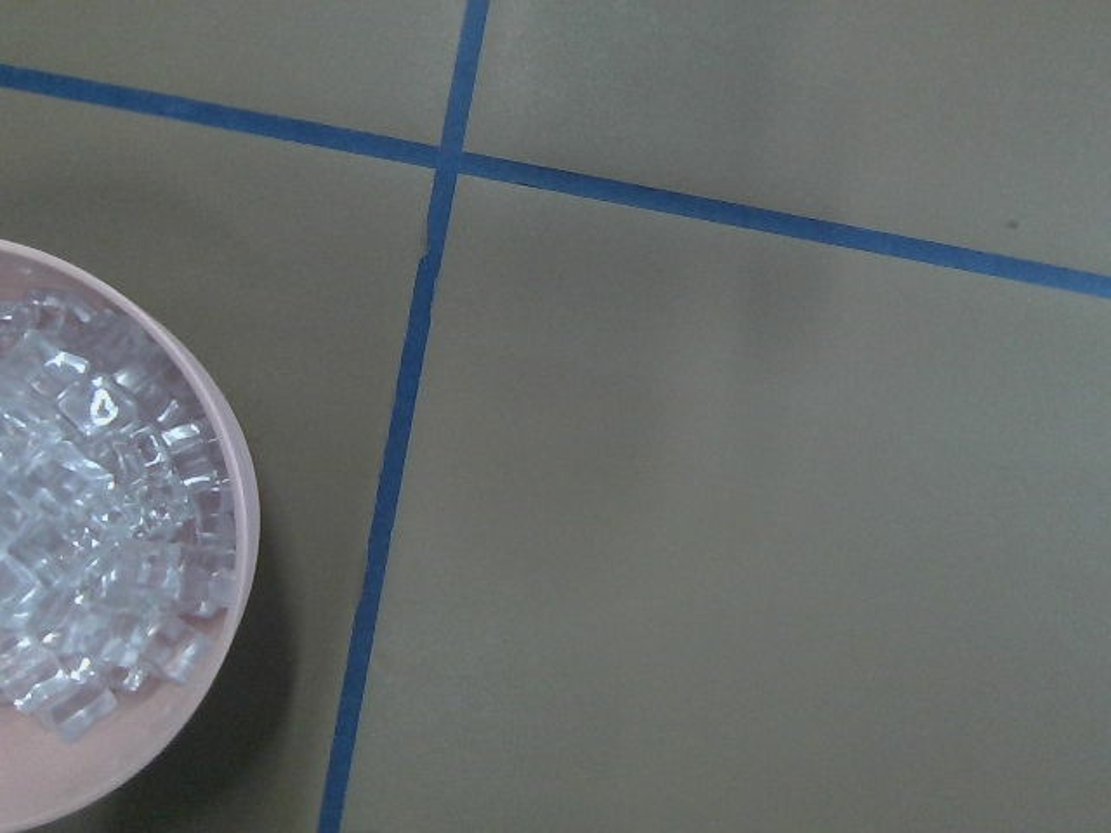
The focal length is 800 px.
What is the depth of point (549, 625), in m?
0.369
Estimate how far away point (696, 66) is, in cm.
36.4
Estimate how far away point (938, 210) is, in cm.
37.1
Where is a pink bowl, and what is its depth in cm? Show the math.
Location: (243, 504)
Endpoints: (130, 302), (130, 780)
Size in the image = 780 − 302 = 478 px
Actual size ≈ 15.8 cm
Distance = focal length × actual size / size in the image = 800 × 15.8 / 478 = 26.4 cm
